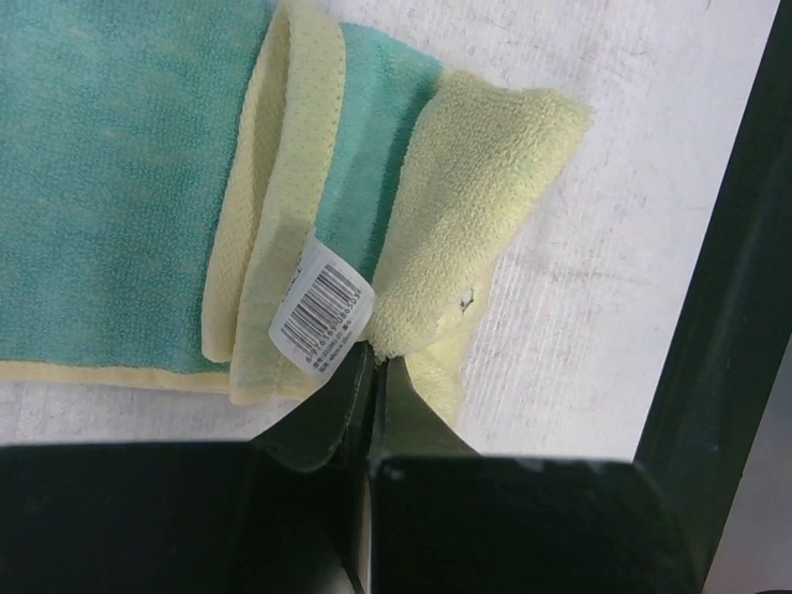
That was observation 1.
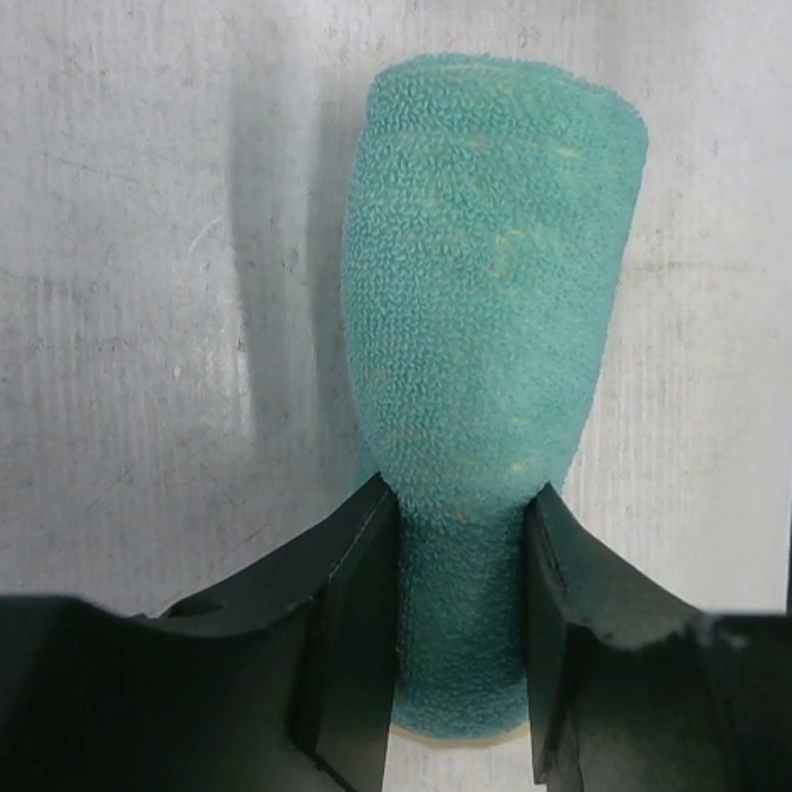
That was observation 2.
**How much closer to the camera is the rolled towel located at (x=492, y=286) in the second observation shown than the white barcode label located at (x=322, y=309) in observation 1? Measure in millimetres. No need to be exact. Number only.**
22

